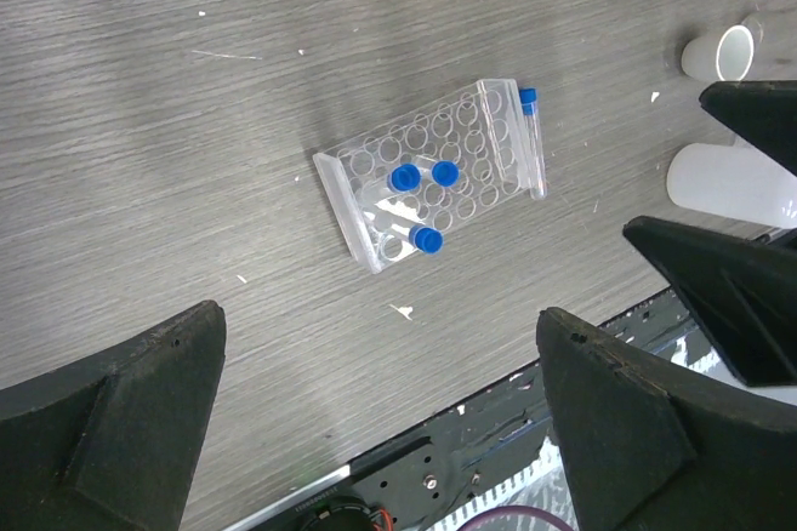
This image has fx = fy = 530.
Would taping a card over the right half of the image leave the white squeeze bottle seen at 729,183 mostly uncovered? No
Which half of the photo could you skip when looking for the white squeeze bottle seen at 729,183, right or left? Left
